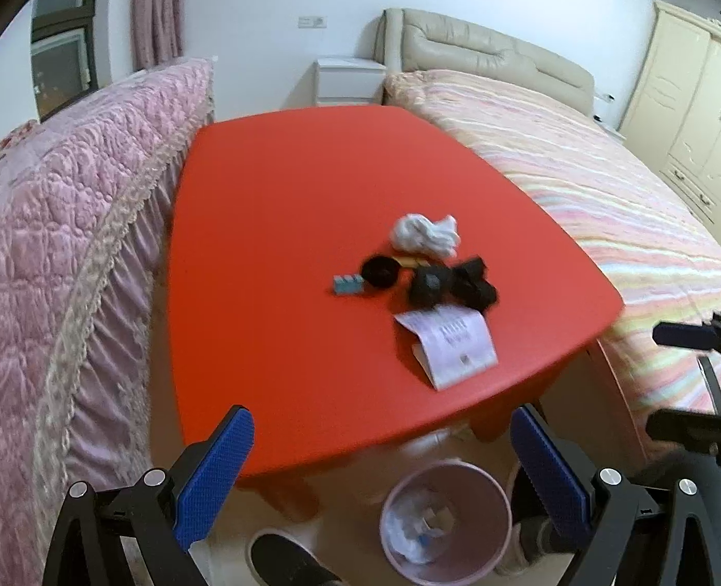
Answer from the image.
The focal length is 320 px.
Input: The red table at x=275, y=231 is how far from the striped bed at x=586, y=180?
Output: Roughly 936 millimetres
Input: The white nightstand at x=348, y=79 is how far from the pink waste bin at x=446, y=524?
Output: Roughly 1831 millimetres
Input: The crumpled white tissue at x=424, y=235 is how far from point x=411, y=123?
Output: Roughly 478 millimetres
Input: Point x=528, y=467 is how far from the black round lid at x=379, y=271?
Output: Roughly 221 millimetres
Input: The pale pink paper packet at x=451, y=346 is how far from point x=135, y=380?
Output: Roughly 343 millimetres
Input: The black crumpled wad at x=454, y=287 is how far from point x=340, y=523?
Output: Roughly 537 millimetres
